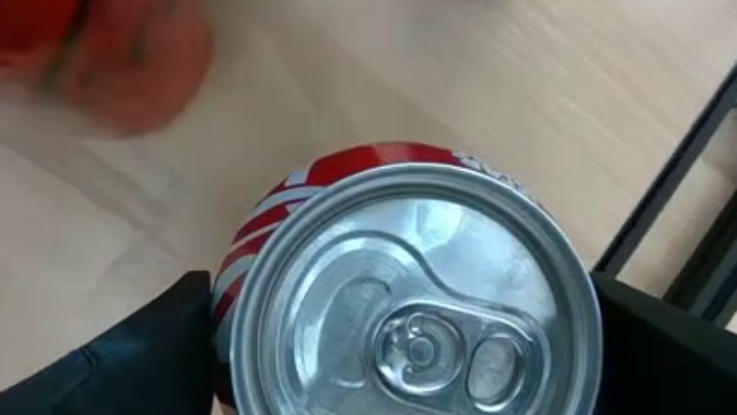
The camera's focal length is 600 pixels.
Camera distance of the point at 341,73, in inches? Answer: 8.4
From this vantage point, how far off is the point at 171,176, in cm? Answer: 24.8
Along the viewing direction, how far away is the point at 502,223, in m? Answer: 0.091
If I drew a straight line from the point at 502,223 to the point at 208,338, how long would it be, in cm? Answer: 4.7
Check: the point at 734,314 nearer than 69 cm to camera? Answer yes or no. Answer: yes
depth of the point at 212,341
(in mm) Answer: 92
